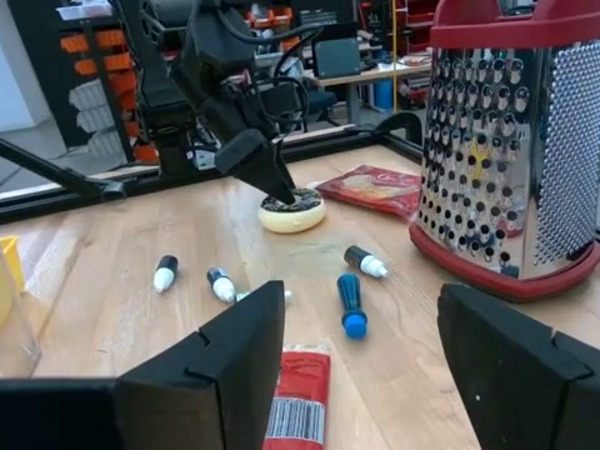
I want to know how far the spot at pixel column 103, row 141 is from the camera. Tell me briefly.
Maybe 258.7cm.
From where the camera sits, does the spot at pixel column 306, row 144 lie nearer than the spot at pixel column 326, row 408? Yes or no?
no
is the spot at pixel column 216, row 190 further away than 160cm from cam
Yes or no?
no
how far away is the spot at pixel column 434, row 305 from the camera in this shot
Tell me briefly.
I'd say 32.6cm.
